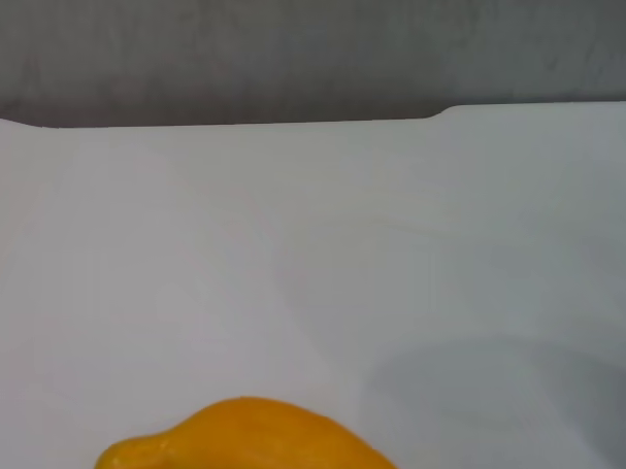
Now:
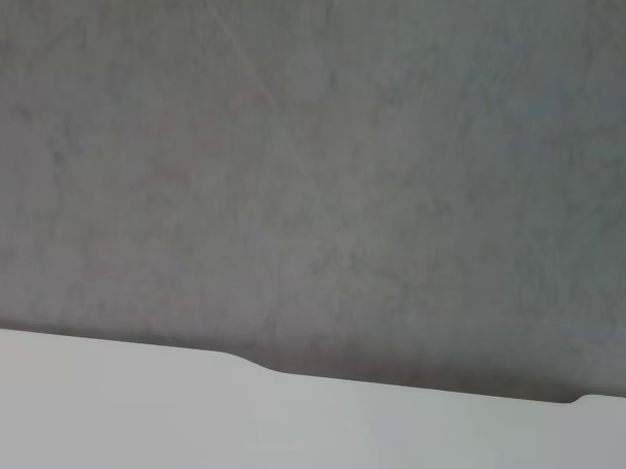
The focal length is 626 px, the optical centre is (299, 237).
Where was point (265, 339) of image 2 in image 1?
[28, 89]
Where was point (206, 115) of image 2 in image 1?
out of view
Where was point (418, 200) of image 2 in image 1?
out of view
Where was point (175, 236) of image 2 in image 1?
out of view
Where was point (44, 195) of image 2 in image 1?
out of view
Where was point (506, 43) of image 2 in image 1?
out of view
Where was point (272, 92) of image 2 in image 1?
out of view
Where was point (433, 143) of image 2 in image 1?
out of view
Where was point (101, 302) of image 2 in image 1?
out of view
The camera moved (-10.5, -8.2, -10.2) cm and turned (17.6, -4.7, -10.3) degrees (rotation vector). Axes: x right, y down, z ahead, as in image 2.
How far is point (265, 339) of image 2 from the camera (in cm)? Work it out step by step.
In image 1: (28, 89)
Lens distortion: small
Without the rotation = (28, 89) rotated by (-17.6, 4.7, 10.3) degrees = (107, 246)
Parallax in x = 107 - 265 = -158 px
Pixels from centre = 107 - 299 = -192 px
Depth = (focal length * move right - pixels from centre * move ahead) / parallax = (626 * (-10.5) - (-192) * (-10.2)) / (-158) = (-6573 - 1958.4) / (-158) = -8531.4 / (-158) = 54.0 cm
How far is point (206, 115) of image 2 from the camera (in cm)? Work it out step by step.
In image 1: out of view, so can't triangulate
Estimated depth ≈ 44.5 cm
